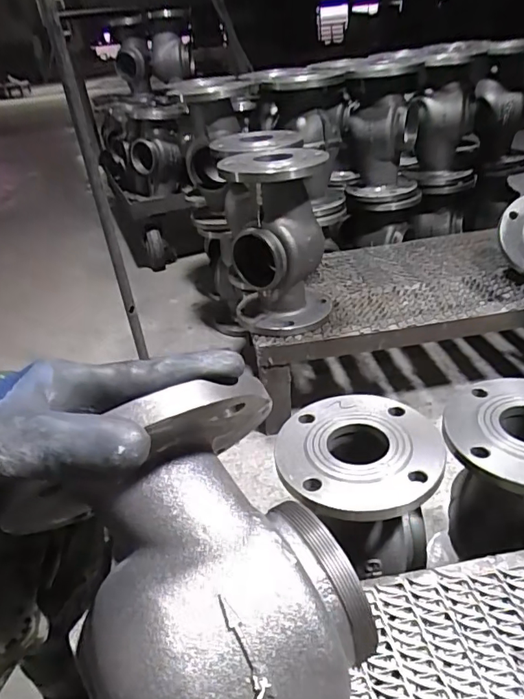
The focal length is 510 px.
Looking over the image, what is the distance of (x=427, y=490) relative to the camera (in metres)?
0.474

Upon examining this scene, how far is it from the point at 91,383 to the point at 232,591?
127 mm

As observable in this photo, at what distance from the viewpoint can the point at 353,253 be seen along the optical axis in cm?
116.8

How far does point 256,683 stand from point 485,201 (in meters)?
1.339

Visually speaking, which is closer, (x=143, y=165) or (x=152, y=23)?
(x=152, y=23)

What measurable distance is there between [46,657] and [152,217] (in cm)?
138.5

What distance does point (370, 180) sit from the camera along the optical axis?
3.918 ft

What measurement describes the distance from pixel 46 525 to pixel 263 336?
0.603 m

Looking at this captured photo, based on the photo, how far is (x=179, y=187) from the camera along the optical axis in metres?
1.652

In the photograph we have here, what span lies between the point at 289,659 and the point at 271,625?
18mm

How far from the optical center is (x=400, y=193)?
121.7 centimetres

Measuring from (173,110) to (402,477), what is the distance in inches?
49.77

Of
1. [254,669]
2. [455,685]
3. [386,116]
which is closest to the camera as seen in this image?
[254,669]

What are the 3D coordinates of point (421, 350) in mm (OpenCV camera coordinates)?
(343, 3, 1085)

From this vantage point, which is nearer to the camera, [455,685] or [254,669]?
[254,669]

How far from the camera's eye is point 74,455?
21.8 centimetres

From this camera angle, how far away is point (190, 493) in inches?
11.03

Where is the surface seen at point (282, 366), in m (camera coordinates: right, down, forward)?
(0.036, 0.032, 0.901)

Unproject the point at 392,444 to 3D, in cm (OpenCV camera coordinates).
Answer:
(13.7, 10.0, 52.3)

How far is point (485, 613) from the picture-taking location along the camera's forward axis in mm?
441

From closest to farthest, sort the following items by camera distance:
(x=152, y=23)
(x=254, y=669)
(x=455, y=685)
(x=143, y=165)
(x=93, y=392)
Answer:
(x=254, y=669), (x=93, y=392), (x=455, y=685), (x=152, y=23), (x=143, y=165)

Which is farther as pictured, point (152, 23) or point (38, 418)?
point (152, 23)

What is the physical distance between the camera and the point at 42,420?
0.748 feet
